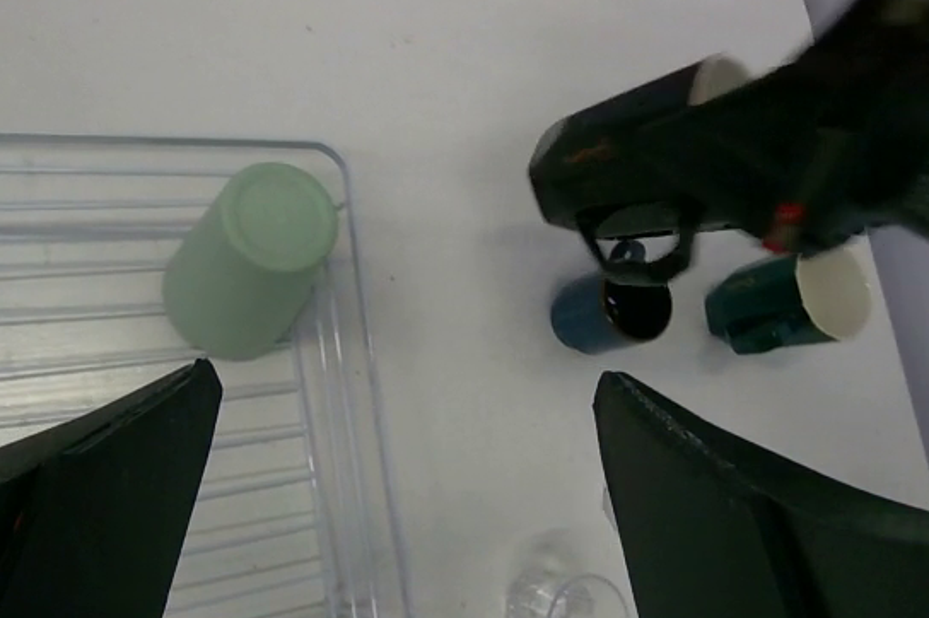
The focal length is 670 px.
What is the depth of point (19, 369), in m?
0.395
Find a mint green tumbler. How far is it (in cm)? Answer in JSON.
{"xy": [241, 272], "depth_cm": 32.9}
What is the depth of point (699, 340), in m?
0.603
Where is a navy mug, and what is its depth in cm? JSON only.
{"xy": [598, 316], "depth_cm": 47.8}
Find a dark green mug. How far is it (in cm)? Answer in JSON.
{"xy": [777, 303], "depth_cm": 52.5}
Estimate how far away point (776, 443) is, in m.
0.605
